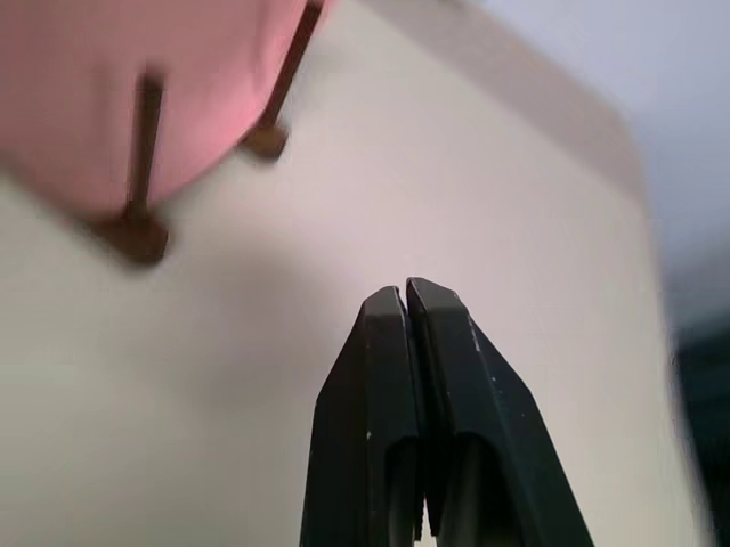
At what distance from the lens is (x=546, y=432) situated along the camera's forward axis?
0.204ft

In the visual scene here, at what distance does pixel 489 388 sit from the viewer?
6.3 cm

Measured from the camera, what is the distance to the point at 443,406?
6.1 cm

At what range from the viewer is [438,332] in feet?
0.234

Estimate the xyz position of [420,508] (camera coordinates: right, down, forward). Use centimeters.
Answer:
(0.9, 3.4, 6.4)

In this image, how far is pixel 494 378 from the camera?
66 millimetres

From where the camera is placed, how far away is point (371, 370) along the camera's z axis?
6.7cm

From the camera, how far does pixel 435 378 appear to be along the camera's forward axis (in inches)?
2.57

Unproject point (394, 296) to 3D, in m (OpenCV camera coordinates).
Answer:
(0.007, 0.005, 0.088)

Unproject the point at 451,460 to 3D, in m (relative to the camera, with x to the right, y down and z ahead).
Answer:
(0.012, 0.025, 0.059)

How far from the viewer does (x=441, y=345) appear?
69 millimetres

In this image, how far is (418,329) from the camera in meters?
0.077
